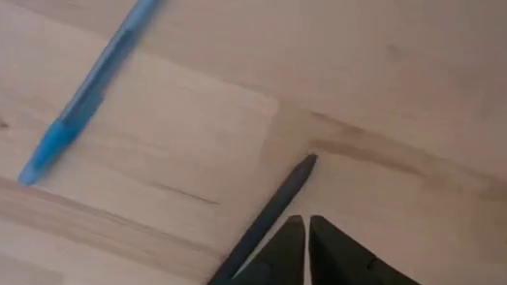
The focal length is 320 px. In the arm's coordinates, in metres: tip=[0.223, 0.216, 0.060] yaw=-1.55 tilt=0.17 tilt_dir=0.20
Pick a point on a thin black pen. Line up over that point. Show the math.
Thin black pen: at (276, 203)
Where the gripper would land: (299, 183)
Offset right in the image: about -0.012 m
Offset up in the image: about -0.011 m
Image right, in the arm's axes = (cos(yaw), sin(yaw)) = (cos(-1.55), sin(-1.55)) = (0.021, -1.000)
Image up, in the arm's axes = (-sin(yaw), cos(yaw)) = (1.000, 0.021)
Move = offset right * image right + offset up * image up = -0.012 * (0.021, -1.000) + (-0.011) * (1.000, 0.021) = (-0.011, 0.012) m
New position = tip + move = (0.223, 0.216) + (-0.011, 0.012) = (0.212, 0.228) m
Distance to move = sqrt((-0.011)^2 + 0.012^2) = 0.016 m
Already lined up (within 0.02 m)? 0.016 < 0.02, so yes
